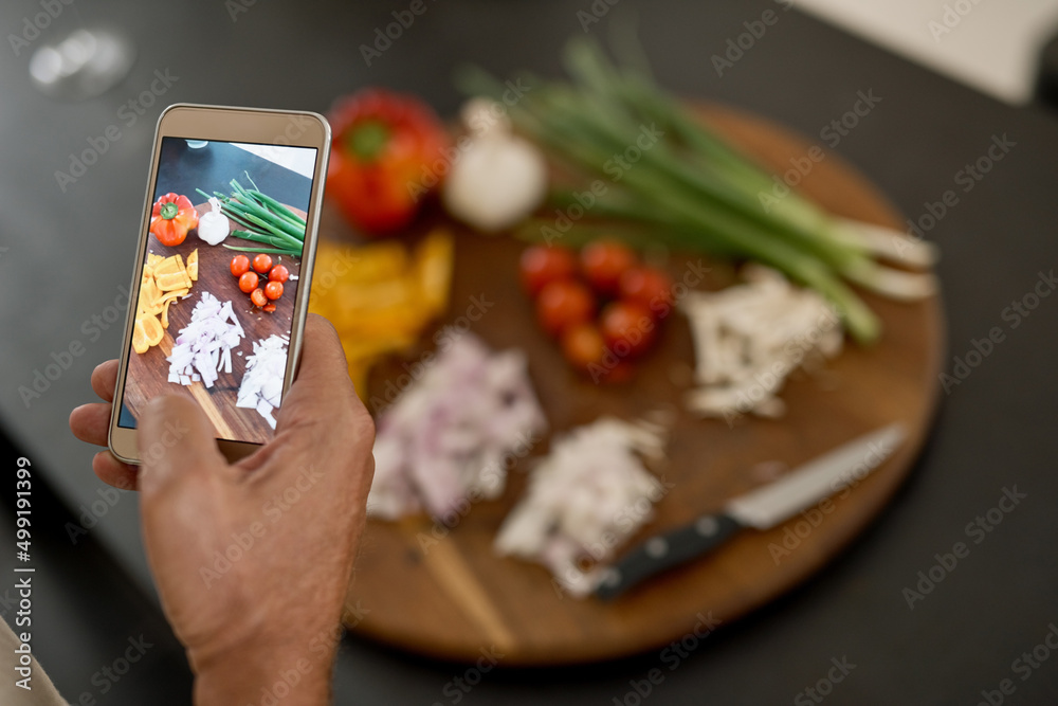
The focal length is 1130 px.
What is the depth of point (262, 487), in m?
0.42
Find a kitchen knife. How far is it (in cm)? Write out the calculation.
Pixel: (752, 510)
Opposite edges: (596, 589), (905, 434)
Apparent size = √((905 − 596)² + (589 − 434)²) = 346 px
Physical size ≈ 19.2 cm
Depth = focal length × physical size / apparent size = 1130 × 19.2 / 346 = 62.7 cm
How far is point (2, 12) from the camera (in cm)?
93.1
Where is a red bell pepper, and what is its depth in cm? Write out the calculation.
Pixel: (384, 158)
Opposite edges: (376, 234), (391, 92)
Apparent size = √((391 − 376)² + (234 − 92)²) = 143 px
Physical size ≈ 10.0 cm
Depth = focal length × physical size / apparent size = 1130 × 10.0 / 143 = 79.0 cm
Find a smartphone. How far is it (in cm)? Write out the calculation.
Pixel: (223, 269)
Opposite edges: (176, 440), (255, 110)
Apparent size = √((255 − 176)² + (440 − 110)²) = 339 px
Physical size ≈ 13.1 cm
Depth = focal length × physical size / apparent size = 1130 × 13.1 / 339 = 43.7 cm
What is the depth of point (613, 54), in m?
0.89
